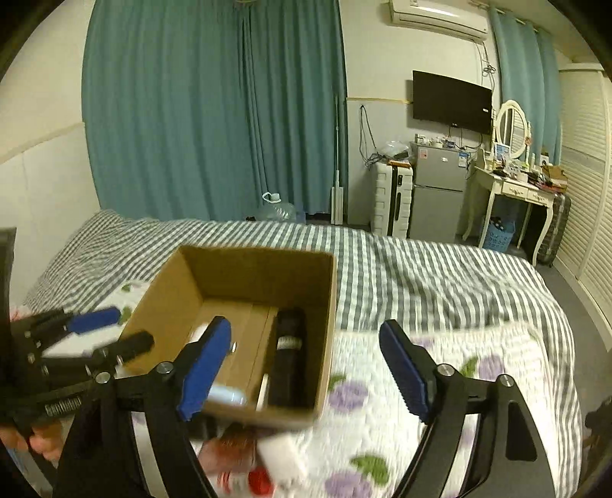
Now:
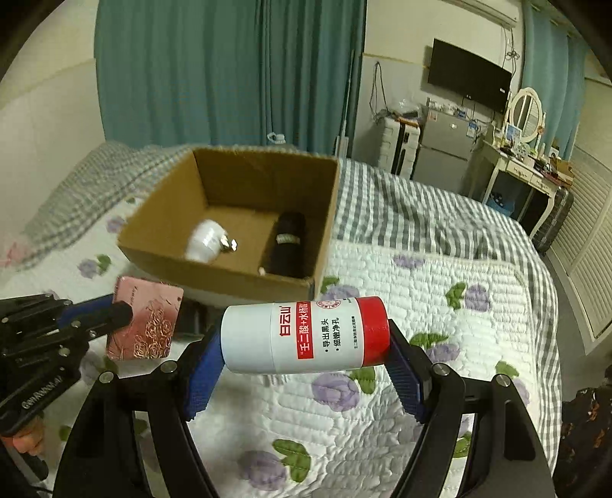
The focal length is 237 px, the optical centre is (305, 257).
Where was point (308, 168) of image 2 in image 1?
[303, 263]
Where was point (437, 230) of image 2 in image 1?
[445, 302]
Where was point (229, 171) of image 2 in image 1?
[220, 268]
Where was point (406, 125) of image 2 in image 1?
[398, 167]
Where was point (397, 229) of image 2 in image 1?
[403, 308]
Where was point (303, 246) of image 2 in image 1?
[305, 349]
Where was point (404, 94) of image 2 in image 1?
[392, 134]
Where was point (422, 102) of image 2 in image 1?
[411, 140]
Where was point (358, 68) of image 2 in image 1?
[344, 114]
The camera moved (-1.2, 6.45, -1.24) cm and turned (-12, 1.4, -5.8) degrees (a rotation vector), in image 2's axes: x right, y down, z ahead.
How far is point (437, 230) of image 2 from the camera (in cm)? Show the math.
Same point in image 1: (445, 302)
Lens distortion: too large to triangulate
Estimated depth ≈ 32.3 cm
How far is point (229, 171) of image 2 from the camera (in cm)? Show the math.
Same point in image 1: (220, 268)
Lens distortion: too large to triangulate
Estimated depth ≈ 32.2 cm
